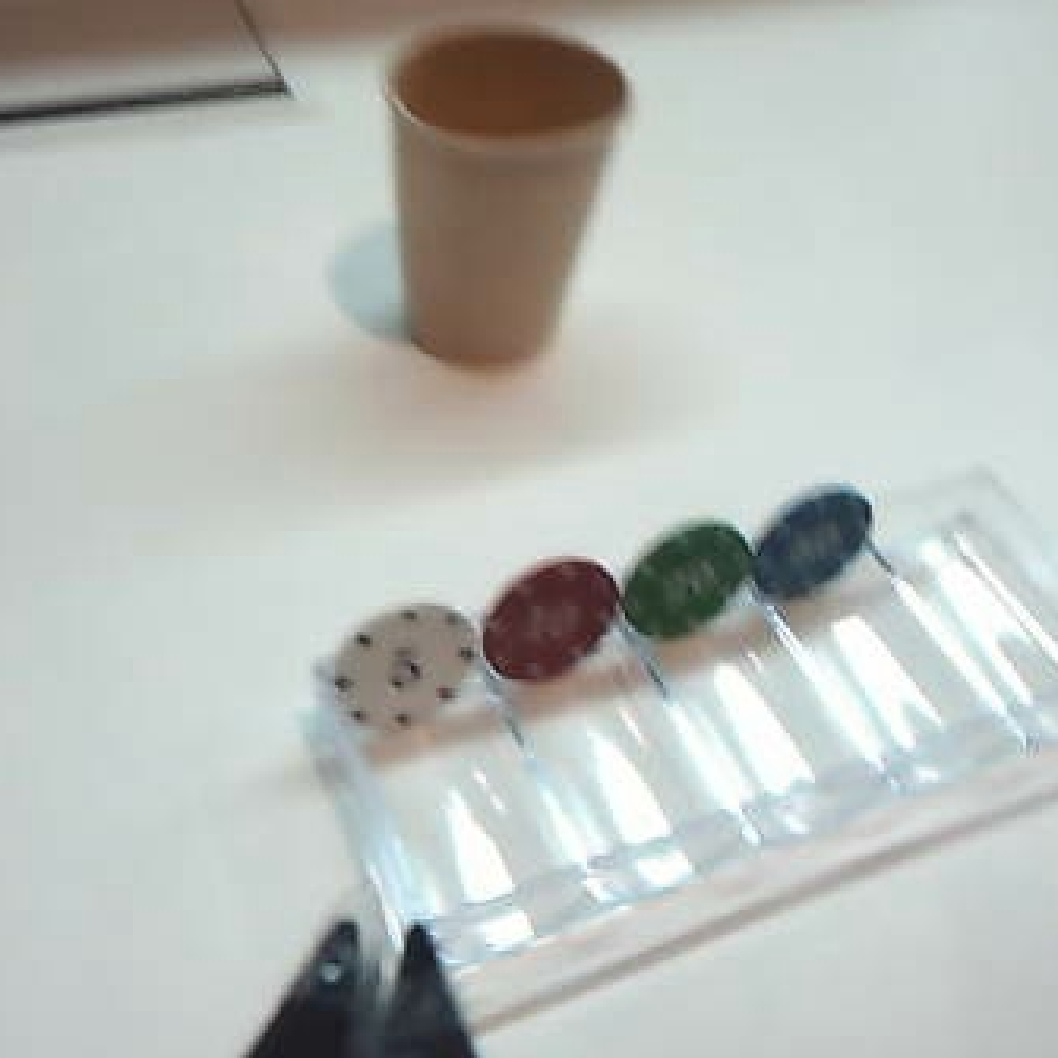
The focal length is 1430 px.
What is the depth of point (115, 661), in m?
0.367
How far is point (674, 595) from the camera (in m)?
0.377
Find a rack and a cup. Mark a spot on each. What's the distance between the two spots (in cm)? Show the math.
Rack: pixel (740, 737), depth ~ 36.7 cm
Cup: pixel (503, 194), depth ~ 41.1 cm
Offset across the image ~ 15.8 cm
Depth offset = 41.1 - 36.7 = 4.4 cm
Distance = sqrt(offset across the image**2 + depth offset**2) = sqrt(15.8**2 + 4.4**2) = 16.4 cm
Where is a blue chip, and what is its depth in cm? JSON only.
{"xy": [810, 541], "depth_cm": 39.1}
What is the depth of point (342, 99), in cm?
58.6
